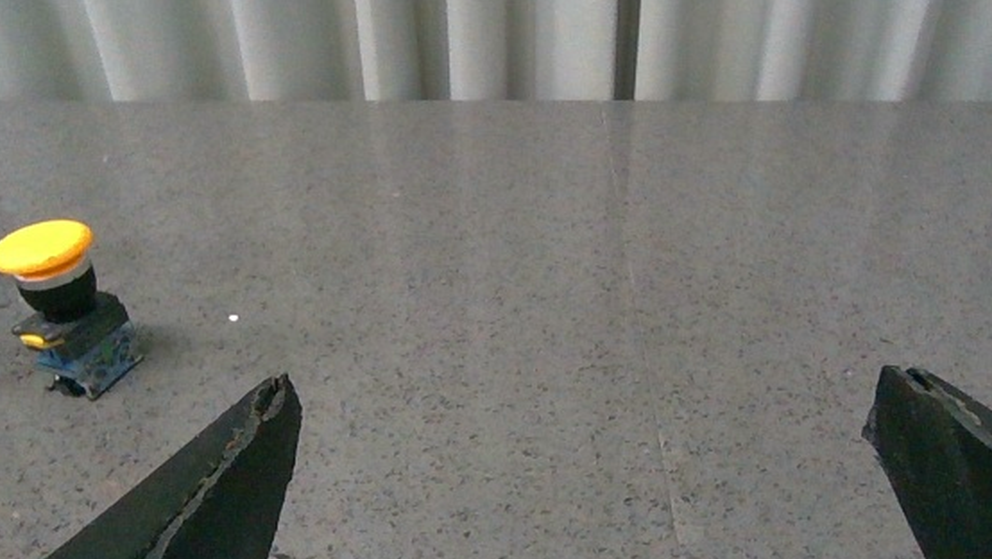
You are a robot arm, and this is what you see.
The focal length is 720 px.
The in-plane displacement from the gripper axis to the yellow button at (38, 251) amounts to 20.3 cm left and 8.4 cm down.
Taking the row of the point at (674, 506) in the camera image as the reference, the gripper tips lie above it.
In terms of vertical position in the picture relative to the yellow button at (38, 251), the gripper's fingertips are further down.
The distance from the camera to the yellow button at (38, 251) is 29.4 cm.
